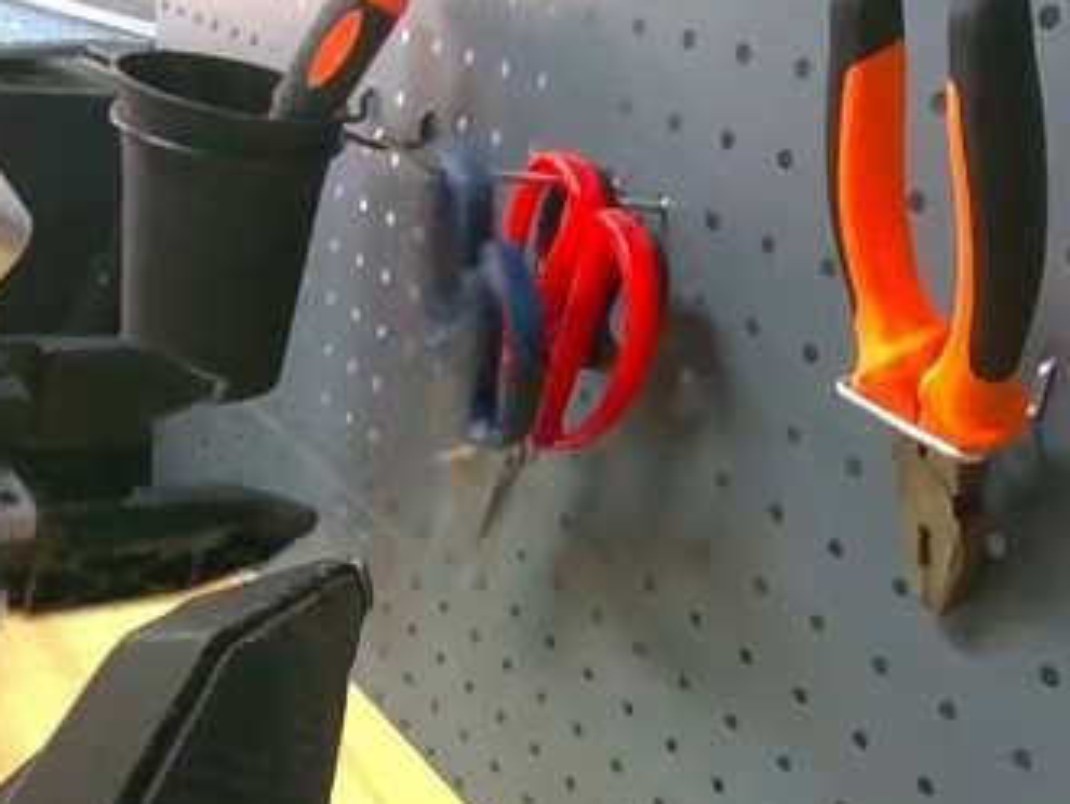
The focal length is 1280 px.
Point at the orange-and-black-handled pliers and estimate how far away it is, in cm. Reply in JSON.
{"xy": [361, 14], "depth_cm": 42.3}
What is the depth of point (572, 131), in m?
0.415
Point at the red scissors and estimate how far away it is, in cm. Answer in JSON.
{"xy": [598, 260], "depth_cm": 36.7}
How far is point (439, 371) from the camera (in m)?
0.512
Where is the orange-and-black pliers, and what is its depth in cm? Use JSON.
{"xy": [938, 380], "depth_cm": 26.0}
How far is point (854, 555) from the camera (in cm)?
34.8
